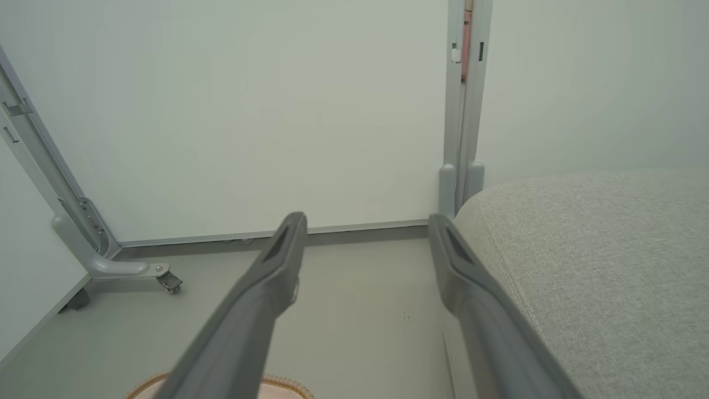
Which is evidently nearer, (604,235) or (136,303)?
(604,235)

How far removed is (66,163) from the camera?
746 millimetres

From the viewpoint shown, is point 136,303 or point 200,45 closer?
point 200,45

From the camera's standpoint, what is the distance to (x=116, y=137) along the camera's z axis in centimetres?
71.1

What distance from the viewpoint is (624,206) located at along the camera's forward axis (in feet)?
1.06

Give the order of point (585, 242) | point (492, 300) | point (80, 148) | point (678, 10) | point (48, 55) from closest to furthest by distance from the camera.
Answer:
point (492, 300) → point (585, 242) → point (678, 10) → point (48, 55) → point (80, 148)

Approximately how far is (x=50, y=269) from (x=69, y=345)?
0.604 feet

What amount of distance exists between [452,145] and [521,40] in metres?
0.25

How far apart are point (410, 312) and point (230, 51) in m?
0.67

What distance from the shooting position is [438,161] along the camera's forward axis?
2.393 ft

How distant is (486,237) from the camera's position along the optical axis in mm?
364

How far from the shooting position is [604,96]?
633 millimetres

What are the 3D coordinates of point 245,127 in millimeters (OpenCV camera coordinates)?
(-247, -164, 695)

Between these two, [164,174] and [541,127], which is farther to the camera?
[164,174]

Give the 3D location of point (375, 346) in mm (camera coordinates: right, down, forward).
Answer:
(43, 291, 603)

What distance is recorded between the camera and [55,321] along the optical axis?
2.455 feet

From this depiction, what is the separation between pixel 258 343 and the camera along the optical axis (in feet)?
0.23

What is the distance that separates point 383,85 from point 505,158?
1.107 feet

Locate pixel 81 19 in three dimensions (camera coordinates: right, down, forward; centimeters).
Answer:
(-54.9, -36.2, 58.2)

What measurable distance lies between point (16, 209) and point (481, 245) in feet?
2.92

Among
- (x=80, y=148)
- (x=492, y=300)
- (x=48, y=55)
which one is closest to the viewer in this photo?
(x=492, y=300)

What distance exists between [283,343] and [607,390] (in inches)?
22.23

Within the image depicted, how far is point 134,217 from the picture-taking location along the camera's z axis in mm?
829
